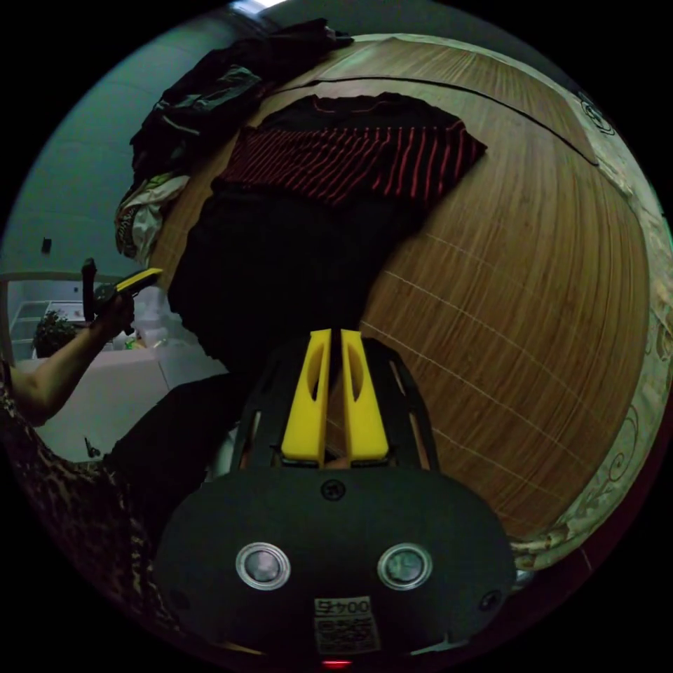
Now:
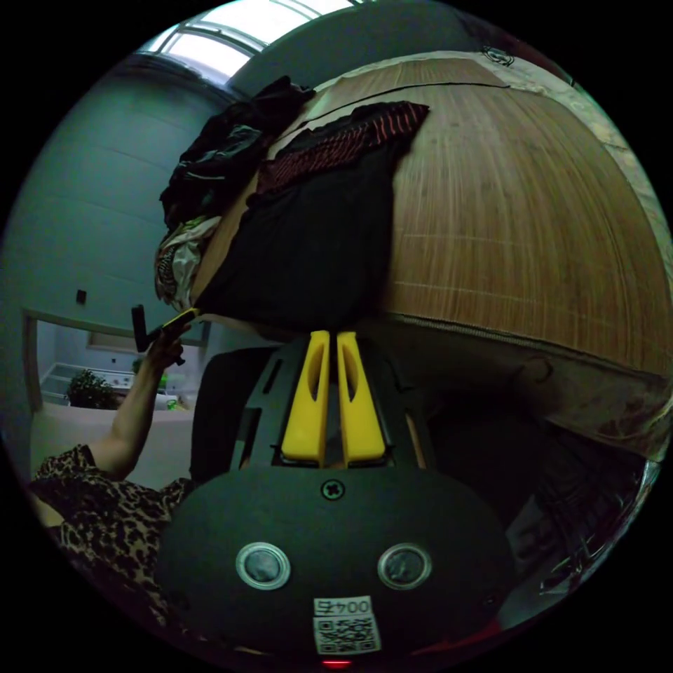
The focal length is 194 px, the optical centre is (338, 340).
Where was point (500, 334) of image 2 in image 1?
hidden
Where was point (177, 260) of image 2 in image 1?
[136, 225]
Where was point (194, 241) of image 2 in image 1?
[156, 204]
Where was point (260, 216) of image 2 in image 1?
[221, 220]
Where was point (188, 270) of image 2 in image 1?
[148, 237]
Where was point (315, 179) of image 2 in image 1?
[288, 204]
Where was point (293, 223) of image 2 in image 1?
[250, 269]
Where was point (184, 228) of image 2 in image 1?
[147, 185]
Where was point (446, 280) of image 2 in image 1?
hidden
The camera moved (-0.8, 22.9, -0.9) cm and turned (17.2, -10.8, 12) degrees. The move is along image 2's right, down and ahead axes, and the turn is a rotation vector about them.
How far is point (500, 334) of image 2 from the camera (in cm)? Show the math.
In image 1: hidden, so can't triangulate
Estimated depth ≈ 14.4 cm
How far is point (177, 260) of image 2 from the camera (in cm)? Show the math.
In image 1: (136, 225)
Lens distortion: too large to triangulate
Estimated depth ≈ 63.3 cm
